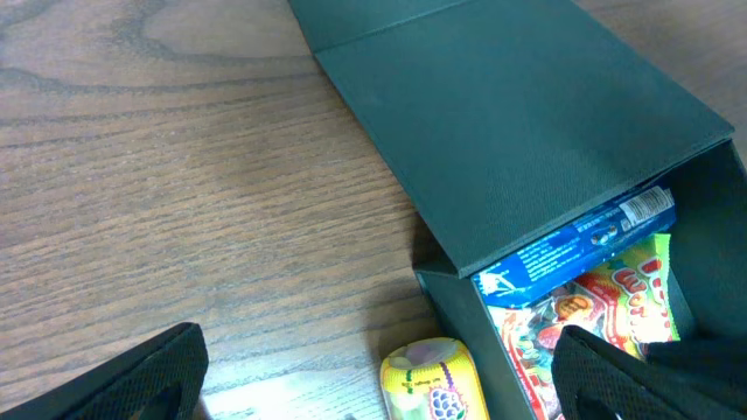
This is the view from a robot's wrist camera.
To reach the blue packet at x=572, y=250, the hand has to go right.
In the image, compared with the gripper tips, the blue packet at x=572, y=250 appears higher.
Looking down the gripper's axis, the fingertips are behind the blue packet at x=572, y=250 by 5.1 inches.
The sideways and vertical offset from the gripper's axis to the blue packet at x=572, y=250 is 4.8 inches right and 2.1 inches down.
